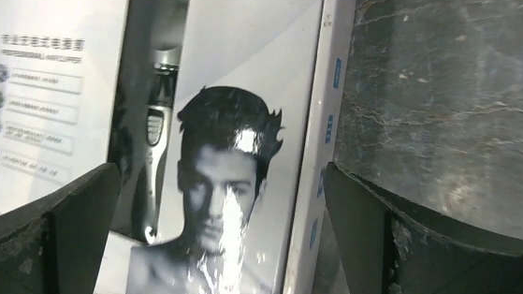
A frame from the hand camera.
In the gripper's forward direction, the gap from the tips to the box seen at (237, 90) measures 5 centimetres.
